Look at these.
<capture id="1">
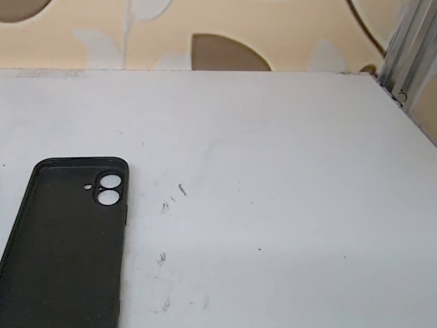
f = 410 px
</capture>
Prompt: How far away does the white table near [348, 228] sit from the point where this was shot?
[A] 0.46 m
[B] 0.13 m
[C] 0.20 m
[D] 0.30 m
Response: D

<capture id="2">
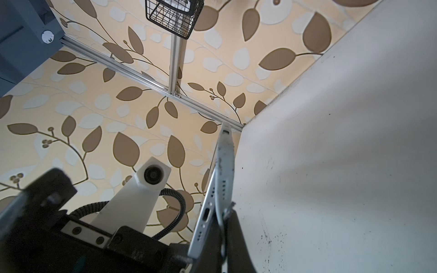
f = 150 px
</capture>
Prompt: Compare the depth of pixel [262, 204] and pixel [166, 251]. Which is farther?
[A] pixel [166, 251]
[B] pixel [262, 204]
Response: B

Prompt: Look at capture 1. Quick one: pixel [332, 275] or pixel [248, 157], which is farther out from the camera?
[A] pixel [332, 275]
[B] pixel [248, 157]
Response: B

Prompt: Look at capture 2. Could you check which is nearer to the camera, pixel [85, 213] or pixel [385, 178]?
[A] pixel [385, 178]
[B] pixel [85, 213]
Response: B

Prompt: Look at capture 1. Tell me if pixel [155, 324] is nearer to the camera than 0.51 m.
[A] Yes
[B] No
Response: A

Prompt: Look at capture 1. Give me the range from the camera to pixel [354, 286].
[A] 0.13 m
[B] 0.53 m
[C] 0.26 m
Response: C

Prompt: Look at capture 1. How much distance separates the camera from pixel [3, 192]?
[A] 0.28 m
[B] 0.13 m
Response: A

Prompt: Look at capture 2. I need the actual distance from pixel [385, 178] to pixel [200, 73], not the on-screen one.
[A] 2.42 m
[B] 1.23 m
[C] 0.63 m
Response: C

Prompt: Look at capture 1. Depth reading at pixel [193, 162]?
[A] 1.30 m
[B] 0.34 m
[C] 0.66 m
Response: B

